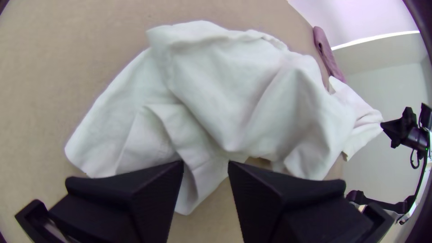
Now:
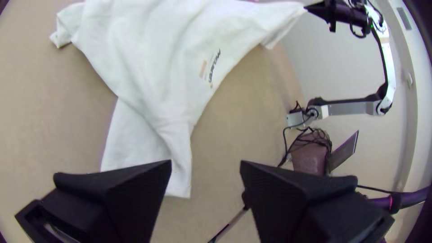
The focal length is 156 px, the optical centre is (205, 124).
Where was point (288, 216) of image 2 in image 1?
on the gripper
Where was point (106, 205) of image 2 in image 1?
on the gripper
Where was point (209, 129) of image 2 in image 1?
hidden
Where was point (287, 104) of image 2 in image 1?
hidden
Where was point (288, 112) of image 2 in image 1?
hidden
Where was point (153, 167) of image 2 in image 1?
on the gripper
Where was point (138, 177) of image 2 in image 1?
on the gripper
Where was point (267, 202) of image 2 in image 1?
on the gripper
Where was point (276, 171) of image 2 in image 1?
on the gripper
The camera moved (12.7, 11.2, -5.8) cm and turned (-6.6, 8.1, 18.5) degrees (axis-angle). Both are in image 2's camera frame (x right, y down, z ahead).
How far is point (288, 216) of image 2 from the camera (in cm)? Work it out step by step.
Same point in image 1: it moves with the camera, so can't triangulate
Depth by eye ≈ 4.8 cm
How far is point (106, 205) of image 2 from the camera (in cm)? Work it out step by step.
Same point in image 1: it moves with the camera, so can't triangulate
Depth by eye ≈ 3.9 cm
